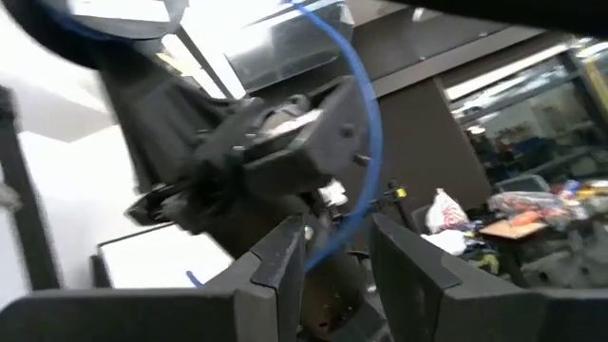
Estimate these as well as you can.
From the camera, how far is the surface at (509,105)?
3.415 metres.
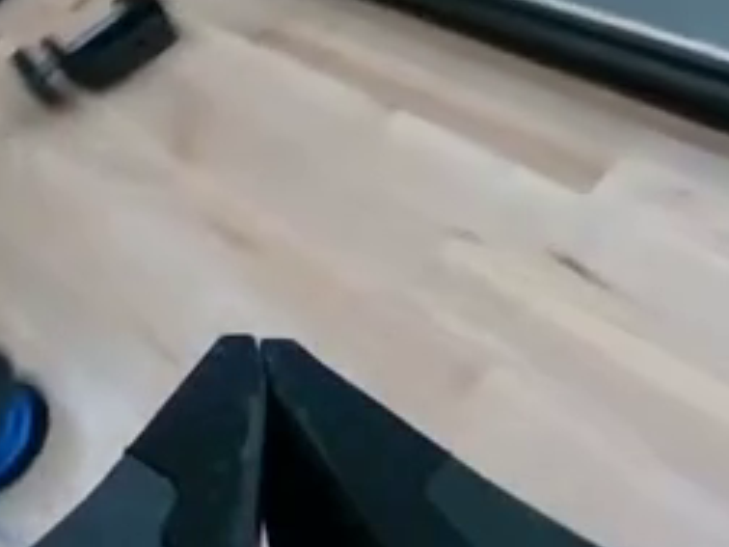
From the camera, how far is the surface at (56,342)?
0.460 metres.
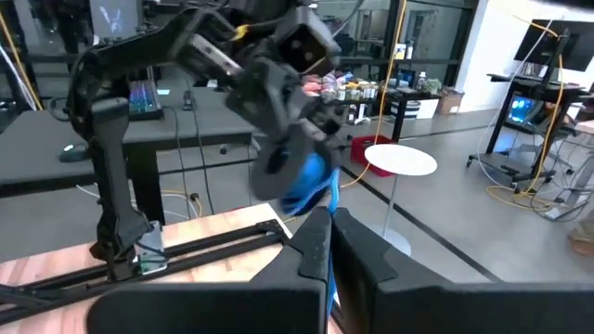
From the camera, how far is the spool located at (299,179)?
0.210 metres.
